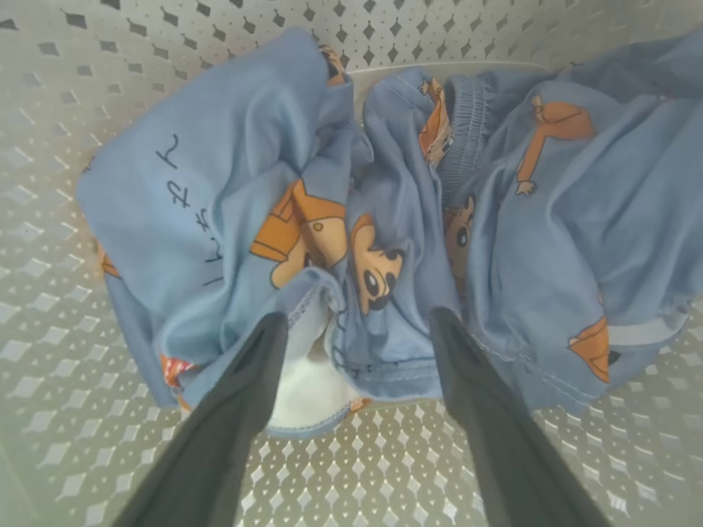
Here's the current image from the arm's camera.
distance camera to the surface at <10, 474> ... 0.111 m.
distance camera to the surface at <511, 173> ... 0.130 m.
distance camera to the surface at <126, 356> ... 0.159 m.
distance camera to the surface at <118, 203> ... 0.133 m.
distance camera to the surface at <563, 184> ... 0.113 m.
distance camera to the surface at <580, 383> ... 0.127 m.
